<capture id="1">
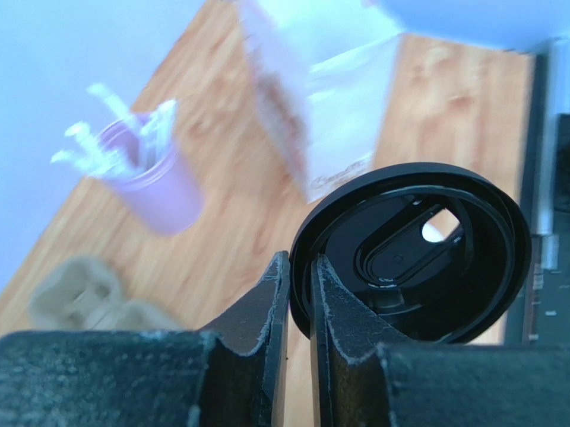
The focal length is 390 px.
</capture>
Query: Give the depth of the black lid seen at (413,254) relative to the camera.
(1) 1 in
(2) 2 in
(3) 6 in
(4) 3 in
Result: (3)
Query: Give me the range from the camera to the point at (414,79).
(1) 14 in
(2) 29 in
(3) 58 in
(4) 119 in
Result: (2)
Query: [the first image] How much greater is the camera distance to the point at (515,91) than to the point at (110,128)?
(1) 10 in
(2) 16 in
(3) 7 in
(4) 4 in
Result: (3)
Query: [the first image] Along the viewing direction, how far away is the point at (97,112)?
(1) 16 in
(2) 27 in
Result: (2)
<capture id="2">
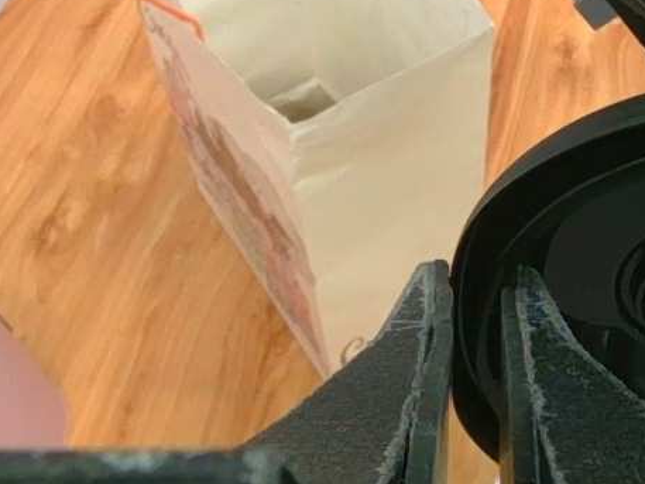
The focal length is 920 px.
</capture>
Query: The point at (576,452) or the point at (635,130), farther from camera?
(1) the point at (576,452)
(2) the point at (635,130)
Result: (2)
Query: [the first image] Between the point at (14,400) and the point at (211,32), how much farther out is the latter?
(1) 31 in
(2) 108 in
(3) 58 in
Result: (1)
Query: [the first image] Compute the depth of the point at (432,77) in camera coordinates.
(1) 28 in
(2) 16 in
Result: (1)
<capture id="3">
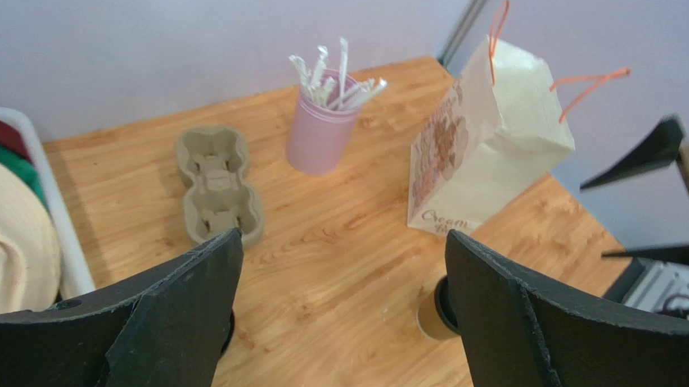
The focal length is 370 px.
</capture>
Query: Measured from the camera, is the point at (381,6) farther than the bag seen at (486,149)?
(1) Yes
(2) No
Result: (1)
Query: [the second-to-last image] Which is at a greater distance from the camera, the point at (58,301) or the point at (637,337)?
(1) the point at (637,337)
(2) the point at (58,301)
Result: (2)
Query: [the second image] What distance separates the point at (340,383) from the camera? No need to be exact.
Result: 4 in
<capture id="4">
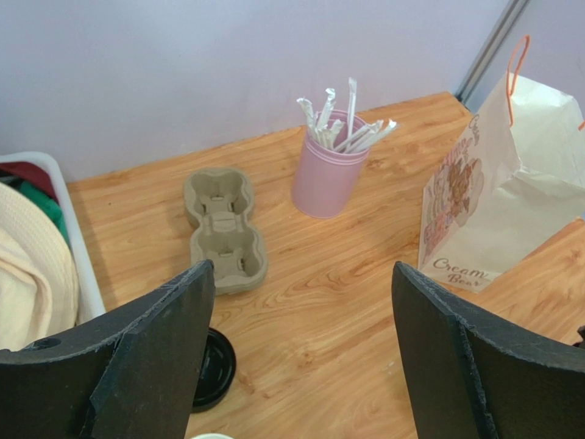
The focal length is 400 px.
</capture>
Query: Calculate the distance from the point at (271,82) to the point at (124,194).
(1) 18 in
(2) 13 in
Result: (2)
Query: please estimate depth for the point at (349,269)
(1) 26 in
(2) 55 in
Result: (1)
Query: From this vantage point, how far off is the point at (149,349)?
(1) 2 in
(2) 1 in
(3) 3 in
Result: (3)
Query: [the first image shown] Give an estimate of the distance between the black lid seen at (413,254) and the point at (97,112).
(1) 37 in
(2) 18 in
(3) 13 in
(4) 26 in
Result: (4)
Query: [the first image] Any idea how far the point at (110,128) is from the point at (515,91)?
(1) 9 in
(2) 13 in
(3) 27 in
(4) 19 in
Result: (3)
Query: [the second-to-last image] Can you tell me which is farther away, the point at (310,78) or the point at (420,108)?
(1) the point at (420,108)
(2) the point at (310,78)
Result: (1)
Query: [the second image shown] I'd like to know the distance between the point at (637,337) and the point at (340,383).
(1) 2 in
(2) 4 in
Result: (2)
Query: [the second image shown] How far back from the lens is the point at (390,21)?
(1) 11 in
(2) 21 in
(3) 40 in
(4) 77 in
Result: (2)
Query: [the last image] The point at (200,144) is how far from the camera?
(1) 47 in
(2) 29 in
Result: (2)
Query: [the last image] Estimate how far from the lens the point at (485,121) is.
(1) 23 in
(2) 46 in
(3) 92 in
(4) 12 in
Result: (1)
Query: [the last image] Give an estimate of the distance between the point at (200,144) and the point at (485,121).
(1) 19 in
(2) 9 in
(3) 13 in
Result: (1)
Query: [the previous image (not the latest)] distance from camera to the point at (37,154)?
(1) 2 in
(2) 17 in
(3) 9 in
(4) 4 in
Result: (2)
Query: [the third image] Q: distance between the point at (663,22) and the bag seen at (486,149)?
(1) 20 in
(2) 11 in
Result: (1)
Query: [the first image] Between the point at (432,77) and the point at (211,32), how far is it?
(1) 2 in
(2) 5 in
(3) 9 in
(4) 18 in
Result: (4)
